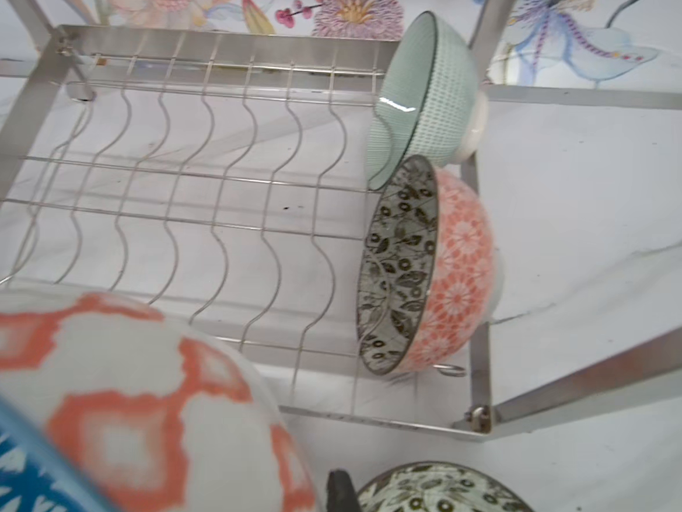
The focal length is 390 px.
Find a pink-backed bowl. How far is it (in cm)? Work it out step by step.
Location: (430, 279)
Endpoints: (415, 370), (448, 173)
Apparent size = sqrt((448 - 415)^2 + (370 - 173)^2) = 200 px
Physical size: about 9.0 cm
Depth = focal length * physical size / apparent size = 390 * 9.0 / 200 = 17.6 cm
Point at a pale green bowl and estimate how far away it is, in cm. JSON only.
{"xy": [427, 102], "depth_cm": 22.6}
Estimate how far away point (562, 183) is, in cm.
34.2
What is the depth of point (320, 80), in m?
0.368
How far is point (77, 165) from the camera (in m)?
0.376
